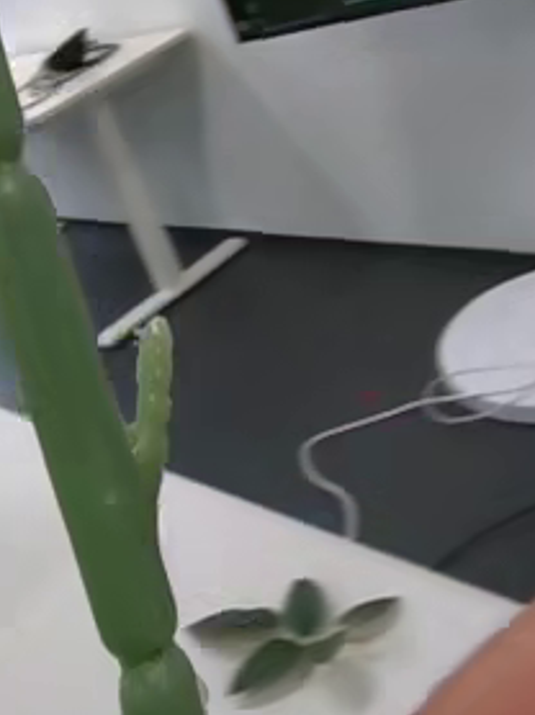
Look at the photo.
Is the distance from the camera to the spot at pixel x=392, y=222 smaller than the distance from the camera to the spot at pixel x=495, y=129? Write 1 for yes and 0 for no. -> 0
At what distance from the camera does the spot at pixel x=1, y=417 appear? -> 3.6 ft.
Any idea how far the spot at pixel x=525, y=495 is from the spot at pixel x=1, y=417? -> 3.5 ft.
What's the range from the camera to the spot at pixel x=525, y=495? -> 6.0 ft.
